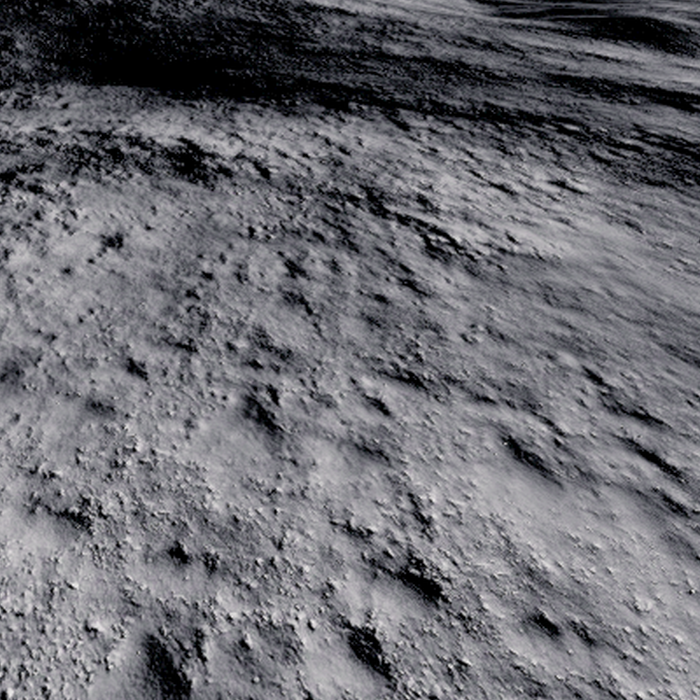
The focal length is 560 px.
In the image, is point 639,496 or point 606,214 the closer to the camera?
point 639,496

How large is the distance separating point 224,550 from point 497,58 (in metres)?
57.4

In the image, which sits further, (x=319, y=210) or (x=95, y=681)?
(x=319, y=210)

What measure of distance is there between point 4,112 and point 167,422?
33917 mm

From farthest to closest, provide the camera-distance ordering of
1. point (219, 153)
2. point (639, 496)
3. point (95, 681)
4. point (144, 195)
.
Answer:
point (219, 153) → point (144, 195) → point (639, 496) → point (95, 681)

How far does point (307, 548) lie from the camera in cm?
681

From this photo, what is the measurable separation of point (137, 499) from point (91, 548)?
32.3 inches

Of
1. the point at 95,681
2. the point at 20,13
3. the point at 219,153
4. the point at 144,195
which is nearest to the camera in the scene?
the point at 95,681

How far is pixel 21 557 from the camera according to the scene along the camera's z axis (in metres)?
6.11

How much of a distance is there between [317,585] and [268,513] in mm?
1151

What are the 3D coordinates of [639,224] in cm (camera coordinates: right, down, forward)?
(1012, -448, 2019)

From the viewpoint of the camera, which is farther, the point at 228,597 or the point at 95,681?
the point at 228,597

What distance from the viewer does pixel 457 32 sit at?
2590 inches

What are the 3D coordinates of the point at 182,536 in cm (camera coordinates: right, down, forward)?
(-201, 219, 668)

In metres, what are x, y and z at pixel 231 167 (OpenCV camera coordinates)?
(-4.87, -7.51, 22.15)

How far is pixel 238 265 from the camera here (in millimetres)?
13730

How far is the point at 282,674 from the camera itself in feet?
18.2

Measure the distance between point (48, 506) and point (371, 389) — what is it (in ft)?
17.2

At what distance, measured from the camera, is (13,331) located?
9.96 metres

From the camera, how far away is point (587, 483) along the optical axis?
28.0 ft

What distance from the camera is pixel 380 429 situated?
8923mm

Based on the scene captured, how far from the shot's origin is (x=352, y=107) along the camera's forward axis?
3469 cm

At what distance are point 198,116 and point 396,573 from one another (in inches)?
1248
